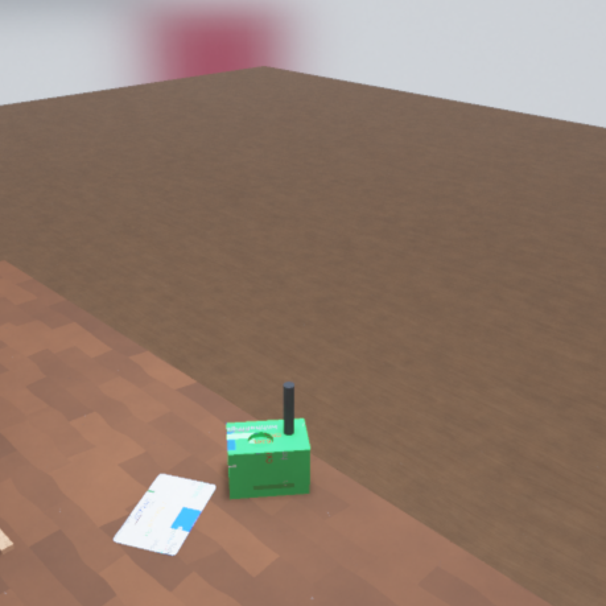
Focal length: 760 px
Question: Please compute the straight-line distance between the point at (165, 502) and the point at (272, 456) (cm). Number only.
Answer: 10

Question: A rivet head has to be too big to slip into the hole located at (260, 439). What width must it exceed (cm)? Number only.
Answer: 2

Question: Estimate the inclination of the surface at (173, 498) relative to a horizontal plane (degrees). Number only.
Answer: 0

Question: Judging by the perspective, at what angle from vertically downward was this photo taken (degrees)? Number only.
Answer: 64

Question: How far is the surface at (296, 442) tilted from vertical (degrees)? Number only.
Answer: 89

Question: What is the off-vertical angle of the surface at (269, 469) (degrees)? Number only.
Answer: 0

